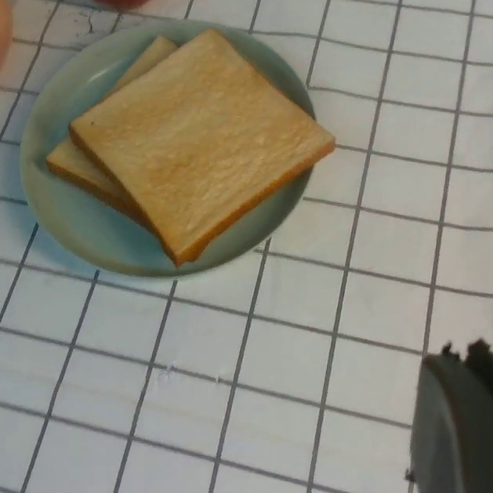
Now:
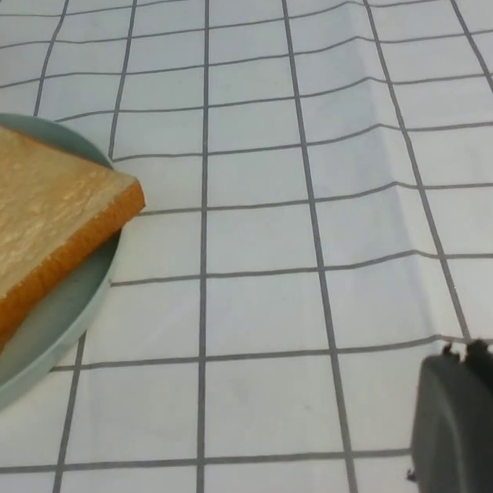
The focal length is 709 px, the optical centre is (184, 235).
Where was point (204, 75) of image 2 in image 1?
[395, 16]
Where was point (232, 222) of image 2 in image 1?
[387, 168]
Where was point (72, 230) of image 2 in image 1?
[285, 169]
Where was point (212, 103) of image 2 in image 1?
[395, 49]
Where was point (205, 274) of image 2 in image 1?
[360, 207]
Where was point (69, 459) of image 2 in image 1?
[256, 312]
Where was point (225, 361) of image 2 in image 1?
[361, 274]
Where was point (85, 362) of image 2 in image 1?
[270, 250]
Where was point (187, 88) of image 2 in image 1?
[379, 28]
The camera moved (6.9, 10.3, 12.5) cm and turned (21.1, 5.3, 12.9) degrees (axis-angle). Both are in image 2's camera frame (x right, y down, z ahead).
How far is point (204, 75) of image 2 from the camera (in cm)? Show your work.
Same point in image 1: (395, 16)
Lens distortion: small
Corrected for the turn = (395, 16) rotated by (-21.1, -5.3, -12.9) degrees = (295, 252)
Shift in y = 252 − 75 = 177 px
Pixels from centre = 252 − 235 = 17 px
Depth = (focal length × move down − pixels from centre × move ahead) ÷ shift = (709 × 10.3 − 17 × 12.5) ÷ 177 = (7302.7 − 212.5) ÷ 177 = 7090.2 ÷ 177 = 40.1 cm
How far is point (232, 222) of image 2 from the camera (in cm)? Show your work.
Same point in image 1: (387, 168)
Lens distortion: small
Corrected for the turn = (387, 168) rotated by (-21.1, -5.3, -12.9) degrees = (331, 393)
Shift in y = 393 − 222 = 171 px
Pixels from centre = 393 − 235 = 158 px
Depth = (focal length × move down − pixels from centre × move ahead) ÷ shift = (709 × 10.3 − 158 × 12.5) ÷ 171 = (7302.7 − 1975) ÷ 171 = 5327.7 ÷ 171 = 31.2 cm
